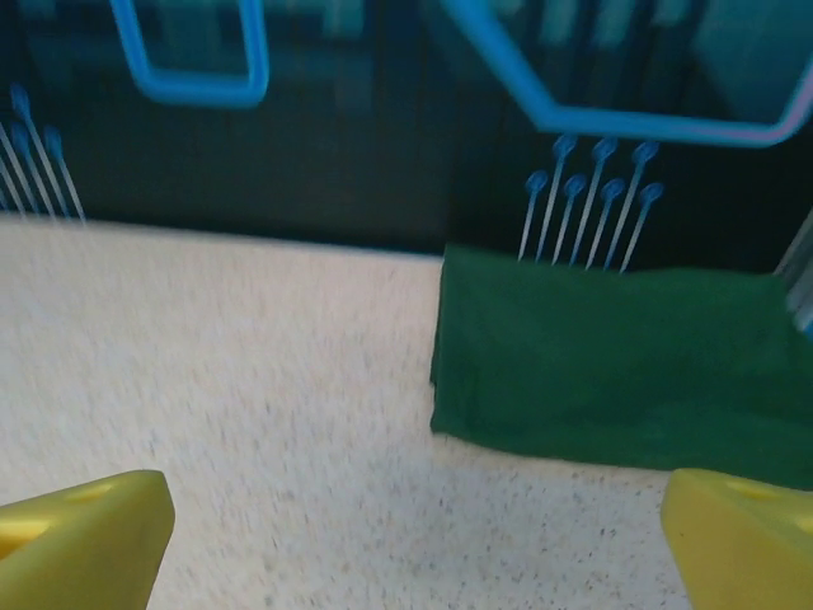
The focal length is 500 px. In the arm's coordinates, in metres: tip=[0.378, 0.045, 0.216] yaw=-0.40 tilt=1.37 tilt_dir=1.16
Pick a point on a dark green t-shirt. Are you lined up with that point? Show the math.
Dark green t-shirt: pixel (623, 362)
Where the gripper would land if lowered vertically: below the image
Gap right in the image: about 0.174 m
Gap up in the image: about 0.232 m
Image right, in the arm's axes = (cos(yaw), sin(yaw)) = (cos(-0.40), sin(-0.40)) = (0.921, -0.389)
Image up, in the arm's axes = (-sin(yaw), cos(yaw)) = (0.389, 0.921)
Move = gap right * image right + gap up * image up = 0.174 * (0.921, -0.389) + 0.232 * (0.389, 0.921) = (0.251, 0.146) m
Target = tip + move = (0.378, 0.045) + (0.251, 0.146) = (0.629, 0.191) m
Length of the move = sqrt(0.251^2 + 0.146^2) = 0.290 m
Lined up (within 0.02 m)? 0.290 >= 0.02, so no
